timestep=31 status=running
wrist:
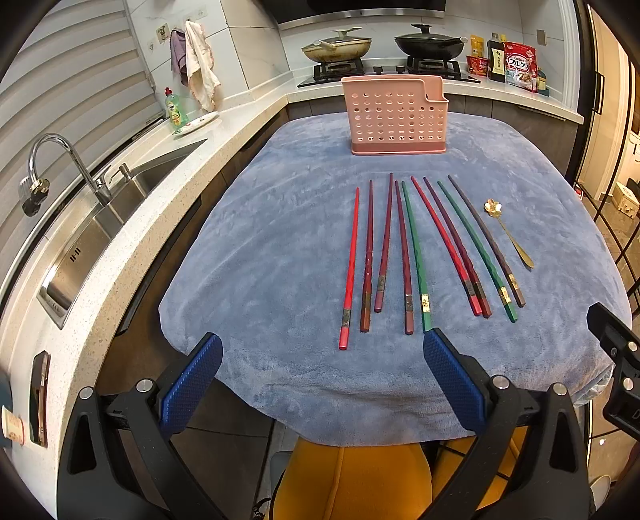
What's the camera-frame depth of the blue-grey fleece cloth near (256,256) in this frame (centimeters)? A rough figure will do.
30 cm.
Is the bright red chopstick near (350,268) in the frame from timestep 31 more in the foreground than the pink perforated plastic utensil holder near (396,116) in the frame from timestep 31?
Yep.
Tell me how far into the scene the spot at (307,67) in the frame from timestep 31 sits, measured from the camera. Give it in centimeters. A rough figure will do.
111 cm.
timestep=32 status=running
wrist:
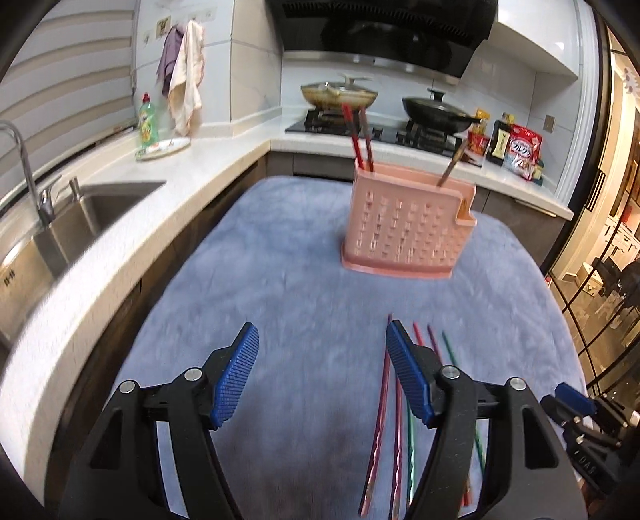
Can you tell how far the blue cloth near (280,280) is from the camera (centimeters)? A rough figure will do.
33 cm.
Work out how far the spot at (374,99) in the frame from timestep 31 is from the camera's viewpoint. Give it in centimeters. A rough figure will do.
34 cm.
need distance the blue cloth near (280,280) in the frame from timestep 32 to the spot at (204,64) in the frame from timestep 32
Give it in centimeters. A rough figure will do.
79 cm.
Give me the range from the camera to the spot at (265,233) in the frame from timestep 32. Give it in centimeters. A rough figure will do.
41 cm.
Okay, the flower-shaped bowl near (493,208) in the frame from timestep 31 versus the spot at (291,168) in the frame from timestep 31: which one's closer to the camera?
The flower-shaped bowl near (493,208) in the frame from timestep 31.
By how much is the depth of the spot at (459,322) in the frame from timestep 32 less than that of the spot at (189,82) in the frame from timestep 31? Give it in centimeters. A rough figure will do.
37 cm.
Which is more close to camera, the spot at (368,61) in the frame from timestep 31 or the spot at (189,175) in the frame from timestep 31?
The spot at (189,175) in the frame from timestep 31.
